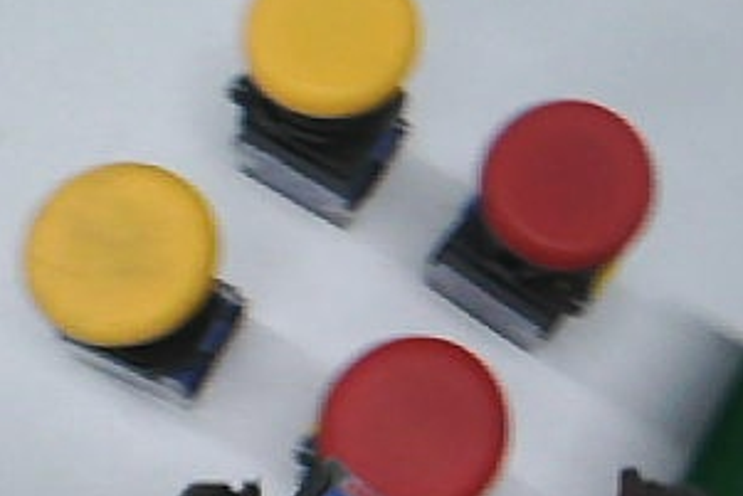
(1) Suppose the picture is rotated 270 degrees clockwise. Is the red button at (x=568, y=171) then in the bottom or top half? Answer in JSON.
Solution: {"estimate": "top"}
(2) In a top-to-bottom list of what's in the photo, would the yellow button at (x=334, y=23) be placed ahead of the red button at (x=568, y=171)? Answer in JSON.
Solution: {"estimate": "yes"}
(3) With x counting up from the image's left edge, would assigning the red button at (x=568, y=171)'s x to the yellow button at (x=334, y=23) by mistake give an x that is too small or too large? Answer in JSON.
Solution: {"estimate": "too large"}
